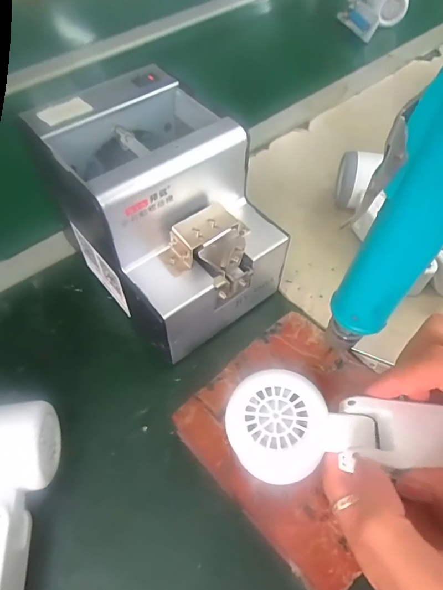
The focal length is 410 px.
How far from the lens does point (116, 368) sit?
13.85 inches

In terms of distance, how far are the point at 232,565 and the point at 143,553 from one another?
6.0cm

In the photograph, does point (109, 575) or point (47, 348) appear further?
point (47, 348)

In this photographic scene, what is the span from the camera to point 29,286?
0.388m

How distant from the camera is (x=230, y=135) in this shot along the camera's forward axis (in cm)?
29.7

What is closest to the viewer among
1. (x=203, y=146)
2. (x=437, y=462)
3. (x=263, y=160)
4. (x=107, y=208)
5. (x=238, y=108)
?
(x=437, y=462)

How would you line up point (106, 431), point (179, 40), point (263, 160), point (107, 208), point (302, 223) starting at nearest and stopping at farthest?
point (107, 208)
point (106, 431)
point (302, 223)
point (263, 160)
point (179, 40)

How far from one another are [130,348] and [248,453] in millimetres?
171

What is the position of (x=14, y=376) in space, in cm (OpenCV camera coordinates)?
(-17.2, 6.7, 34.3)

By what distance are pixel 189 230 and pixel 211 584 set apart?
235 millimetres

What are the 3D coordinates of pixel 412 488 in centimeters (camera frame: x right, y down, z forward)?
(9.9, 10.0, 21.4)

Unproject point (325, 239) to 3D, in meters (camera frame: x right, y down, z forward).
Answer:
(0.109, -0.058, 0.434)

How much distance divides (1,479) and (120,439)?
8.3 cm

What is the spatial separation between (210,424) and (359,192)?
28.6 centimetres

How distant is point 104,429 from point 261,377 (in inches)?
5.80

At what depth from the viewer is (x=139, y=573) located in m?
0.266

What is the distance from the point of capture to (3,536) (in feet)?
0.800

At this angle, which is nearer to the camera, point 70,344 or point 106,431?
point 106,431

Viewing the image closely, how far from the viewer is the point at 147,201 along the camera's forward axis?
278mm

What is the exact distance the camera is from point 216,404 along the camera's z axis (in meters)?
0.291

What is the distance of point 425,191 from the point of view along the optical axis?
17.3cm

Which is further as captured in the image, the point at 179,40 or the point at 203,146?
the point at 179,40

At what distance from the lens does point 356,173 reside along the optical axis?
0.434 m
